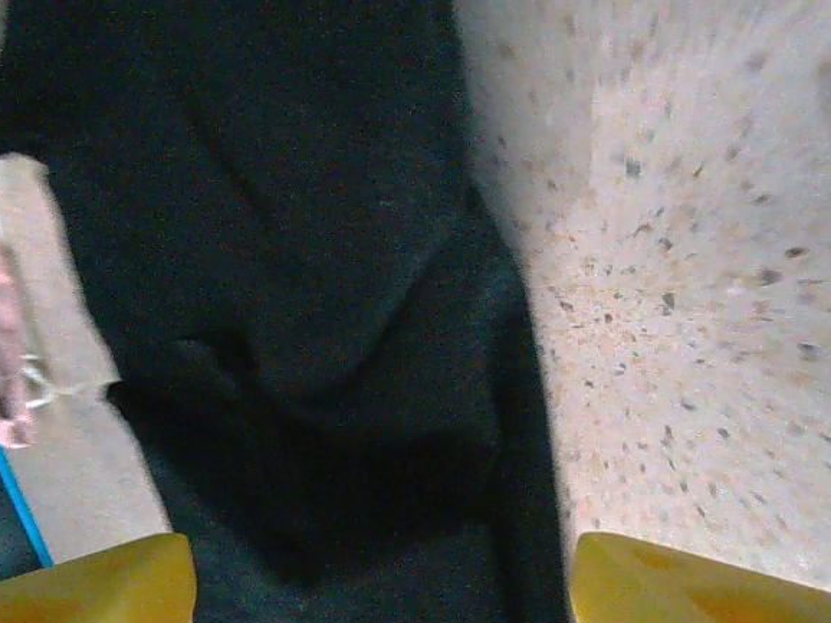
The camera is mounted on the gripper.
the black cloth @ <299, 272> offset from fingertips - left 2.7 centimetres; up 1.2 centimetres; forward 11.5 centimetres
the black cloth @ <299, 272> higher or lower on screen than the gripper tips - higher
